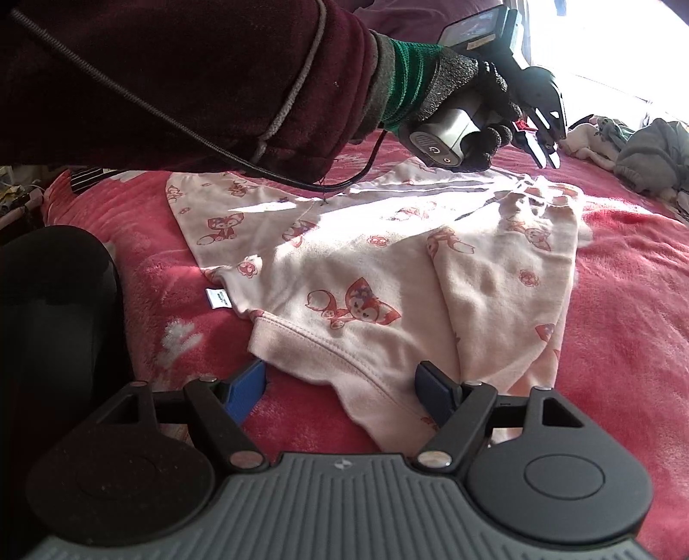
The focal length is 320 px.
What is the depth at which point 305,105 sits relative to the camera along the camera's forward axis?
0.150m

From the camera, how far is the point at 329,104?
0.518 feet

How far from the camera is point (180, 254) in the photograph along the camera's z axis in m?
0.241

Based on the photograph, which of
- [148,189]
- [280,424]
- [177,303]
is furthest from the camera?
[148,189]

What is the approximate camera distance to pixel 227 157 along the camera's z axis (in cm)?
14.4

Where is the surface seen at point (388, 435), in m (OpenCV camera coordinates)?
(0.020, 0.059, 0.122)

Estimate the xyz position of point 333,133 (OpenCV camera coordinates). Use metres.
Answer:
(-0.004, -0.090, 0.168)

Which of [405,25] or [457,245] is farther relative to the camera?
[405,25]

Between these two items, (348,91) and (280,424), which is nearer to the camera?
(280,424)

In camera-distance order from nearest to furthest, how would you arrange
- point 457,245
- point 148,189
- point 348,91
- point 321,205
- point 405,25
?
point 348,91, point 457,245, point 321,205, point 148,189, point 405,25

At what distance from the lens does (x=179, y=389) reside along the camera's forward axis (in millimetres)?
150

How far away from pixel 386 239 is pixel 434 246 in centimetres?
4.0

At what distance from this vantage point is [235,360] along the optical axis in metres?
0.158

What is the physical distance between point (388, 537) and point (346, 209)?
0.266 metres

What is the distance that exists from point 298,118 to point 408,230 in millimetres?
133

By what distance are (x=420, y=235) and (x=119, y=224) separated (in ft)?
1.050

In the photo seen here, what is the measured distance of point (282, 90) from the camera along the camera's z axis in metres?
0.139

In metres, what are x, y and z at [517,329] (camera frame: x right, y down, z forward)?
(0.100, 0.022, 0.159)

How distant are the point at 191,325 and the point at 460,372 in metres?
0.153

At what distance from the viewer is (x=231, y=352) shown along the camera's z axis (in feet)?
0.532

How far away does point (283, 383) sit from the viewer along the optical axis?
0.145 metres

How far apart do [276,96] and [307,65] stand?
0.081 ft

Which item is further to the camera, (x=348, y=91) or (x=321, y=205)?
(x=321, y=205)
